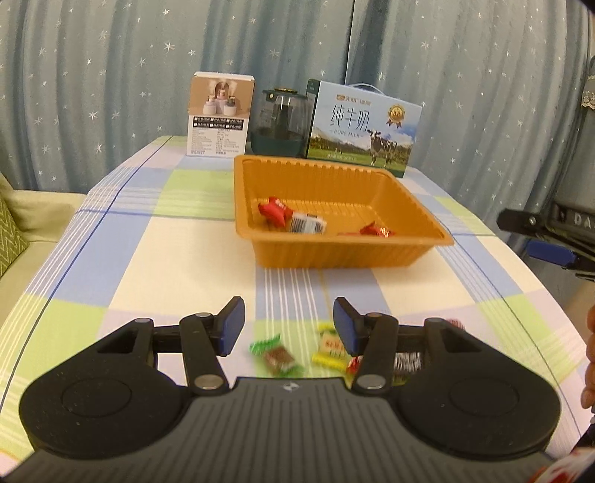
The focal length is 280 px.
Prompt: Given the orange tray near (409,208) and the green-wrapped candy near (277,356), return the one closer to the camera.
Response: green-wrapped candy

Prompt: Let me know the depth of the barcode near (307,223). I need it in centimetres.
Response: 36.9

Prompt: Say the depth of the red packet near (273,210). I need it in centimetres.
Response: 37.5

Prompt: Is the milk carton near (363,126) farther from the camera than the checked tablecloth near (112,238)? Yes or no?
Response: yes

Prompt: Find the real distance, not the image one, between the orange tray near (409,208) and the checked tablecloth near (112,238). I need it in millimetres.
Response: 429

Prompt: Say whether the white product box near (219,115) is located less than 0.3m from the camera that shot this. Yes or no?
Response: no

